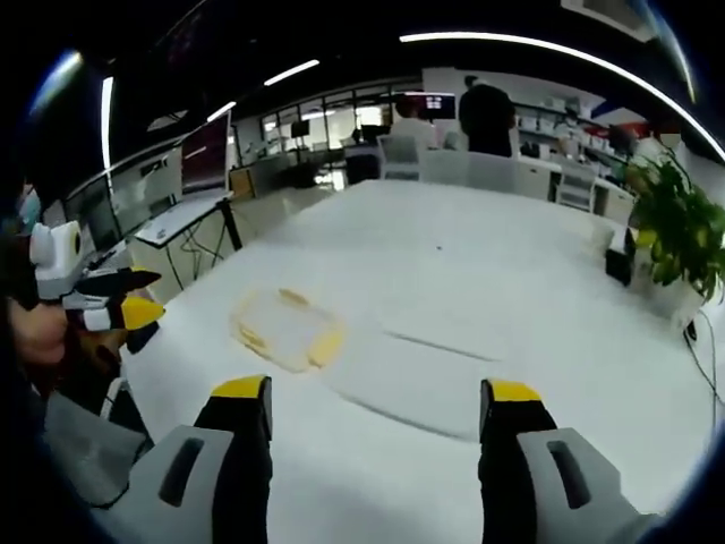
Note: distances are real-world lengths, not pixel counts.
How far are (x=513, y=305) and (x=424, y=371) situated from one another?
0.608 ft

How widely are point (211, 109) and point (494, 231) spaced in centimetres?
659.5

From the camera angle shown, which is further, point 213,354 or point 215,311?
point 215,311

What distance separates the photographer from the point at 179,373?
0.26 meters

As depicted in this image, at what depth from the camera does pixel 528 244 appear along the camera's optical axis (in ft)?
1.58

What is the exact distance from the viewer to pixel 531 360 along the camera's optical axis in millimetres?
242

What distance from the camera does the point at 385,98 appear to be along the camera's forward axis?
4466 mm

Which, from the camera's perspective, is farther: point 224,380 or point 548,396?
point 224,380

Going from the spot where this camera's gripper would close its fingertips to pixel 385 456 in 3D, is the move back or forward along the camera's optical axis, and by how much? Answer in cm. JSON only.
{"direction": "forward", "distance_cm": 5.2}

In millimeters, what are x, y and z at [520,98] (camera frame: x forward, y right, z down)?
(3246, 3067, -3706)

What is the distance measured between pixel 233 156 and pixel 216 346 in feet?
19.25

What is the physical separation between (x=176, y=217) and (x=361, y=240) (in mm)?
549

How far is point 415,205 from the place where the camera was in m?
0.73

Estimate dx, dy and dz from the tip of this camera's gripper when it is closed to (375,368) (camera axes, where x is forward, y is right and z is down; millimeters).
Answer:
(141, -9, 54)

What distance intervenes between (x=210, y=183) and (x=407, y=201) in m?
0.64

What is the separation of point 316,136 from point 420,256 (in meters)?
5.72

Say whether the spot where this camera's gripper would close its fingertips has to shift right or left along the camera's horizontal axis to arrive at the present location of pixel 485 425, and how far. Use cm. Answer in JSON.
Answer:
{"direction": "right", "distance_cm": 3.3}

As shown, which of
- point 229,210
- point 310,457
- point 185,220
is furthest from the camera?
point 229,210

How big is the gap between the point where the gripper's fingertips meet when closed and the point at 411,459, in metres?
0.13

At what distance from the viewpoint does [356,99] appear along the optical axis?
14.991 feet

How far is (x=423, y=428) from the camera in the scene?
0.20 metres

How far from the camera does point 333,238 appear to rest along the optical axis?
57.7 cm

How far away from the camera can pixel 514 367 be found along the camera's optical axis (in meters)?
0.24

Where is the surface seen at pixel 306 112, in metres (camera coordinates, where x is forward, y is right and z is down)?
(4.803, -1.657, -4.051)

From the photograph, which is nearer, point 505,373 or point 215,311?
point 505,373

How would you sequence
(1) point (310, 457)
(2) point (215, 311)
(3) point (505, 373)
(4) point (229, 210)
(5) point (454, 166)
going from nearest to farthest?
(1) point (310, 457) < (3) point (505, 373) < (2) point (215, 311) < (4) point (229, 210) < (5) point (454, 166)

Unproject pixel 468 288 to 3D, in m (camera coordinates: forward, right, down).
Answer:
(0.375, 0.157, 0.021)
